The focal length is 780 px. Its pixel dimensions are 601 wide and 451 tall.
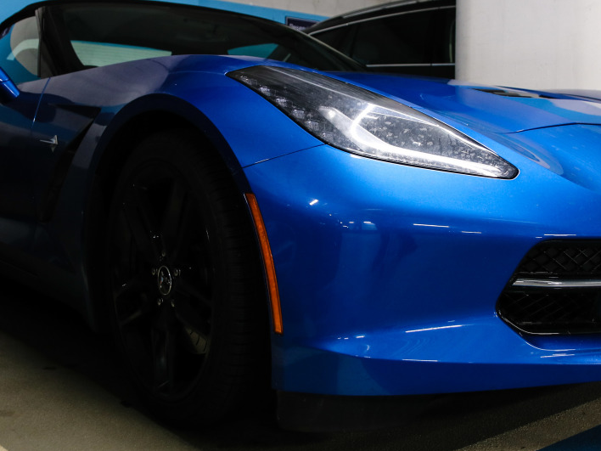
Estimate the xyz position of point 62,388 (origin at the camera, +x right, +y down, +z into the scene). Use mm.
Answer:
(-579, 397, 1972)

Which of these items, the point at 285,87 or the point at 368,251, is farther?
the point at 285,87

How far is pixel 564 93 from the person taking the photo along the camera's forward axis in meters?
2.15

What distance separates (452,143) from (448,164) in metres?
0.07

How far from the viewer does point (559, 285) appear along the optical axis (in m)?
1.33

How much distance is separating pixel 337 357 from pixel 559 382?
0.39m

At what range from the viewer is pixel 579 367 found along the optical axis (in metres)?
1.31

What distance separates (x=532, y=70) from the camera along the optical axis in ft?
11.4

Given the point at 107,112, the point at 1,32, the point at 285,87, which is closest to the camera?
the point at 285,87

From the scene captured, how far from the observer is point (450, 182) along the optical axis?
4.30 ft

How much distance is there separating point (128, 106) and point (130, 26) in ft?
2.93

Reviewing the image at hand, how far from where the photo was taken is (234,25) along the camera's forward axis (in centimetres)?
266

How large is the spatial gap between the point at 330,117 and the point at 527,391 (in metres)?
0.80

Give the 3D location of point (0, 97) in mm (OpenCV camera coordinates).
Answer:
(-856, -368, 2290)

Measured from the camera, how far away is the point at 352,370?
1288 millimetres

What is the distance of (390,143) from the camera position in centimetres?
136

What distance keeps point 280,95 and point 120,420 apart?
800 mm

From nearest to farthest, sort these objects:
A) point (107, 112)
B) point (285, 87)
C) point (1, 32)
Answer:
point (285, 87) → point (107, 112) → point (1, 32)

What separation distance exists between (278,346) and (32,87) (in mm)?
1255

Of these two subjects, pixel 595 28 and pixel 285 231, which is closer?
pixel 285 231

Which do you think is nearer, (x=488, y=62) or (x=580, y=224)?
(x=580, y=224)

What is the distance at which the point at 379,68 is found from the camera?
15.2 ft

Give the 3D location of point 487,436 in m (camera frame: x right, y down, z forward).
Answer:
(0.39, 0.44, 1.62)
